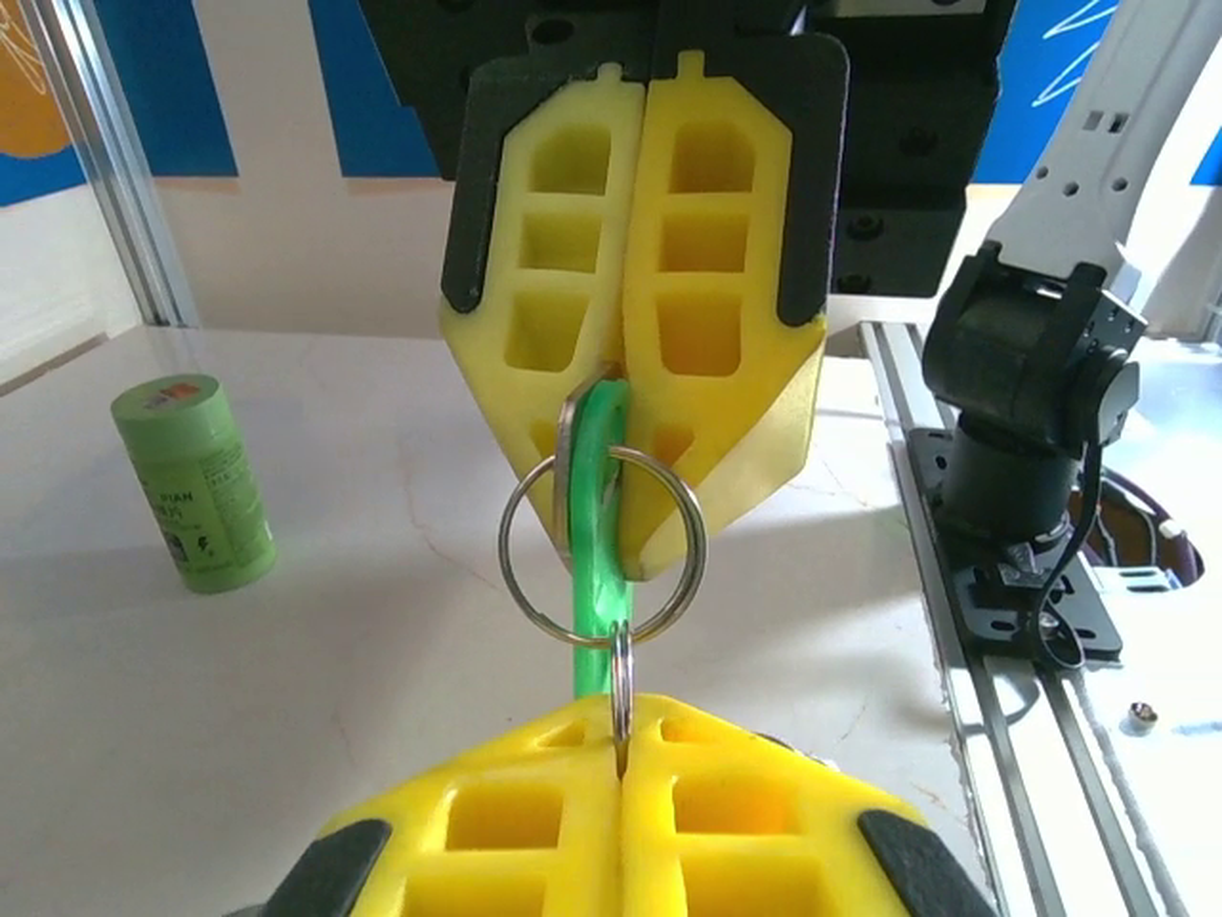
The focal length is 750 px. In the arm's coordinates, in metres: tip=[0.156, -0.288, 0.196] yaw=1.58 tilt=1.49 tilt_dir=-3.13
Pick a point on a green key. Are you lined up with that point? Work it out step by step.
Green key: pixel (596, 572)
Where the gripper would land if it went straight down: below the image
Gap right in the image ≈ -0.002 m
Gap up in the image ≈ 0.010 m
Image right, in the arm's axes = (cos(yaw), sin(yaw)) = (cos(1.58), sin(1.58)) = (-0.009, 1.000)
Image up, in the arm's axes = (-sin(yaw), cos(yaw)) = (-1.000, -0.009)
Move = gap right × image right + gap up × image up = -0.002 × (-0.009, 1.000) + 0.010 × (-1.000, -0.009) = (-0.010, -0.002) m
Goal = tip + move = (0.156, -0.288) + (-0.010, -0.002) = (0.146, -0.290) m
Length of the move = √((-0.010)² + (-0.002)²) = 0.010 m
Lined up (within 0.02 m)? 0.010 < 0.02, so yes
